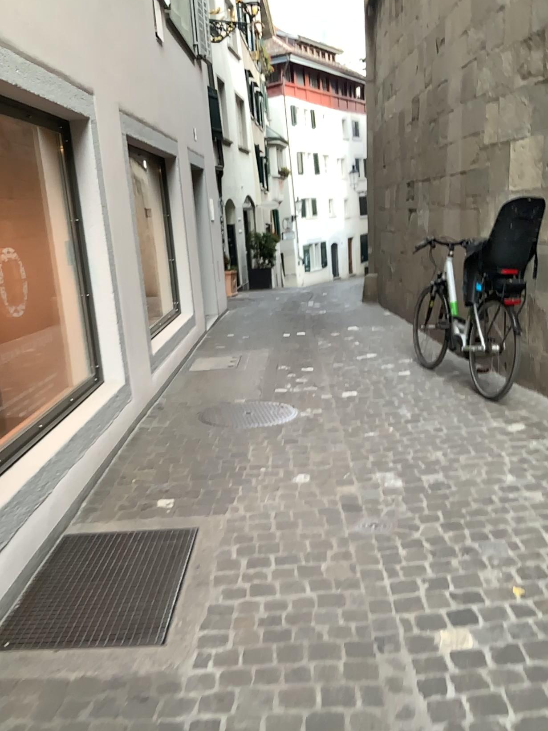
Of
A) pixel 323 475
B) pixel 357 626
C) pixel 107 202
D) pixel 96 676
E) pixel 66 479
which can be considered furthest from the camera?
pixel 107 202

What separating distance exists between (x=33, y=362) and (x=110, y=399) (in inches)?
34.8

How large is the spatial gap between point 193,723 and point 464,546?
1.38m

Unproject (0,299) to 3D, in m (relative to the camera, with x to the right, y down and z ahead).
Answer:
(-1.31, -0.32, 3.43)

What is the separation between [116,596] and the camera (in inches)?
110

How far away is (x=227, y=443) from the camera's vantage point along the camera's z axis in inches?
181

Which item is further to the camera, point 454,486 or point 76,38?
point 76,38

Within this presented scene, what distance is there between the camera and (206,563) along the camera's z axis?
303cm

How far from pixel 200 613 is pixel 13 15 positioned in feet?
9.05

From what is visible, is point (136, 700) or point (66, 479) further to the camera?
point (66, 479)

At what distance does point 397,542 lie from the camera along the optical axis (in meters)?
3.05

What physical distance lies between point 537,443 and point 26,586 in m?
2.77

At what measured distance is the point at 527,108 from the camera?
4.95 meters

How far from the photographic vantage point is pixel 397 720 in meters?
2.03

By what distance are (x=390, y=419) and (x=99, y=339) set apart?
202 cm

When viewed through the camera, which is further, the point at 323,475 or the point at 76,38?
the point at 76,38

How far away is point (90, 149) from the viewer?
4.54 meters

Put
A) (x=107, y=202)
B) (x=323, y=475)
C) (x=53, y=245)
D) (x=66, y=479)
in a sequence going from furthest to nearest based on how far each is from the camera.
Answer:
(x=107, y=202)
(x=53, y=245)
(x=323, y=475)
(x=66, y=479)

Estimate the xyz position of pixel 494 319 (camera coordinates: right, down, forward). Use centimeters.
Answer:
(148, -31, 488)

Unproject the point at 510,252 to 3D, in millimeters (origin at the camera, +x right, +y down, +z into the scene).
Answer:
(1512, -721, 4629)

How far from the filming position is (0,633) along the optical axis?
2581mm

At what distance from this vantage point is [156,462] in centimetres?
431

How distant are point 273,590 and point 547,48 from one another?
152 inches
